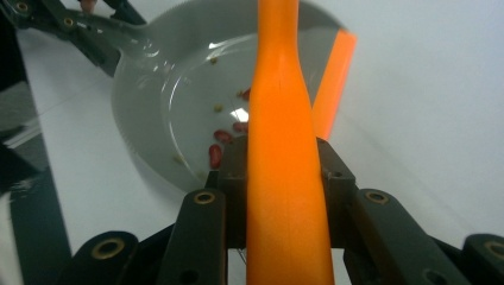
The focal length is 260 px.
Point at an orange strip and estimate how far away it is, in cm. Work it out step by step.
Position in the image: (333, 83)
Edge pixels: (321, 80), (342, 87)
Size in the image = √((342 − 321)² + (87 − 80)²) = 22 px
Real size ≈ 1.7 cm
Depth = focal length × real size ÷ size in the image = 260 × 1.7 ÷ 22 = 20.1 cm
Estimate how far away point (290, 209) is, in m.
0.072
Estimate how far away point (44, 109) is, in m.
0.222
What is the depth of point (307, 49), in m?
0.216
